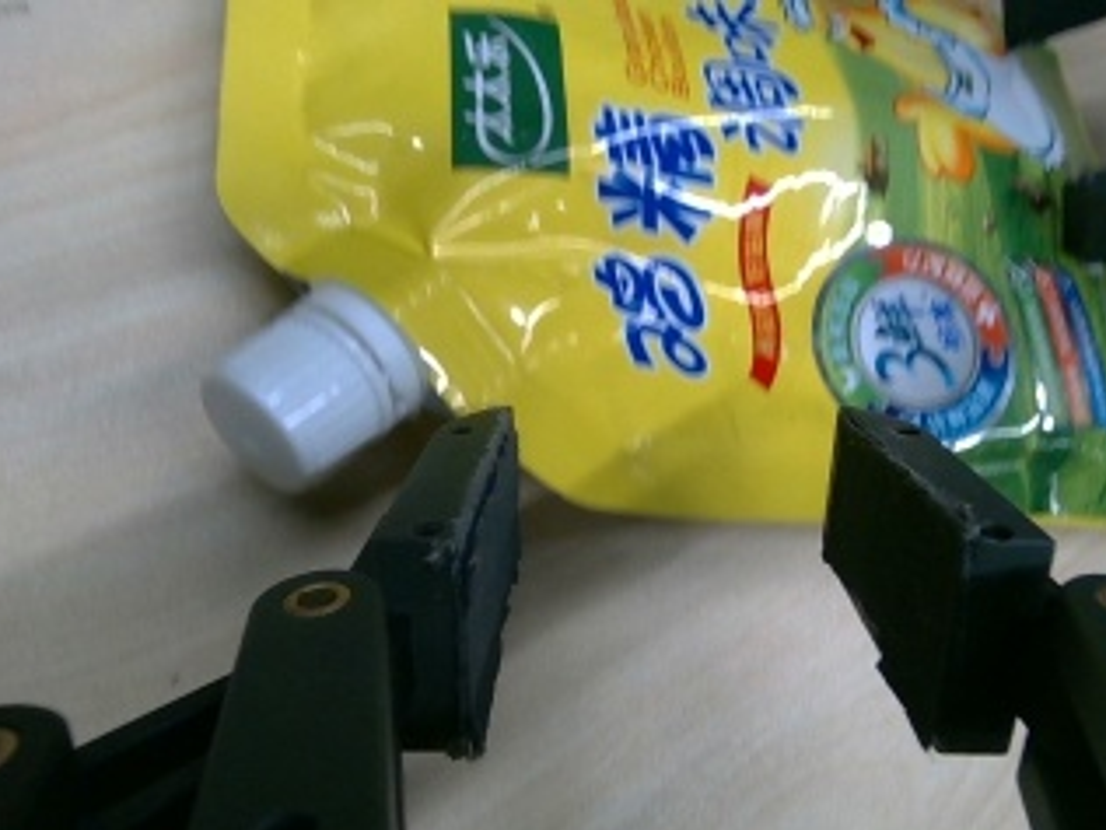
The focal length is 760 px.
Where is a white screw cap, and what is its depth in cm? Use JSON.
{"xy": [316, 386], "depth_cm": 9.9}
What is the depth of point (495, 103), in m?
0.121
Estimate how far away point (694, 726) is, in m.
0.127
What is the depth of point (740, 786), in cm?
12.6
